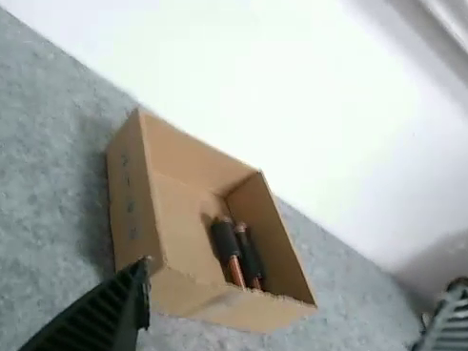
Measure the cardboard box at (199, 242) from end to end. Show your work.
Real span ≈ 18.2 cm
Edge pixels: (145, 111), (234, 327)
Span in pixels = √((234 - 145)² + (327 - 111)²) = 234 px
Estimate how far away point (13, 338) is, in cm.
21.8
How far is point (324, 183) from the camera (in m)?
0.52
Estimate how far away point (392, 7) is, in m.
0.39
